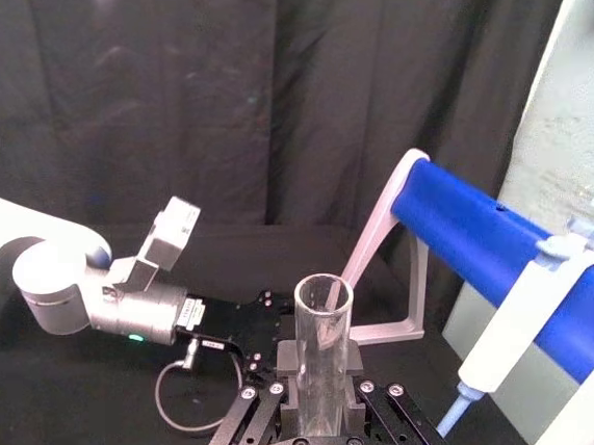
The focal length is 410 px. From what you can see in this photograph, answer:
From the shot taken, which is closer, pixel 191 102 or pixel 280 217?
pixel 191 102

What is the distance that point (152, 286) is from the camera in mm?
393

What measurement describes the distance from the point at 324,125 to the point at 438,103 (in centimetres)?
22.7

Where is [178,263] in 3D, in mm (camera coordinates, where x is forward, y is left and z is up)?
(701, 204, -71)

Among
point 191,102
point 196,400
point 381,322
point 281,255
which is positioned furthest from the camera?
point 281,255

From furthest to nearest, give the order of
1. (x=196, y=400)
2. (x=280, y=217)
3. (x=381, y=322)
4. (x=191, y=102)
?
(x=280, y=217) → (x=191, y=102) → (x=381, y=322) → (x=196, y=400)

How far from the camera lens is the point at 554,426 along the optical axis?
26.1 cm

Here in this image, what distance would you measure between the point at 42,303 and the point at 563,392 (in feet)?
2.76

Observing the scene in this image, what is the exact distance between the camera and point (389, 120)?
80.1 cm

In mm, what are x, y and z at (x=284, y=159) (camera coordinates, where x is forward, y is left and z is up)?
(813, 25, 125)

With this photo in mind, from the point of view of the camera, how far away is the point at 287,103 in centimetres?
76.0

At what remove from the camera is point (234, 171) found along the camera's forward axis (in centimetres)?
79.0

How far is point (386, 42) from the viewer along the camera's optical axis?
73.0cm

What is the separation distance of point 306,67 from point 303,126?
0.11m

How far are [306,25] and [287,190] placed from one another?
314mm

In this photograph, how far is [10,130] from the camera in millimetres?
692

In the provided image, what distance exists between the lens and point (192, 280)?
2.181 feet

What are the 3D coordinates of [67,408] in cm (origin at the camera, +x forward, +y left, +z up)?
(42.2, 24.1, -19.5)

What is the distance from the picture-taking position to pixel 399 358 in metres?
0.56

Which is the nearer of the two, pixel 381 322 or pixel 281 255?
pixel 381 322

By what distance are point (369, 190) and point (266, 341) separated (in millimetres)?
544

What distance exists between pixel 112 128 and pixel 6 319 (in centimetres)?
35.8

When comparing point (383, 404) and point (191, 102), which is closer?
point (383, 404)
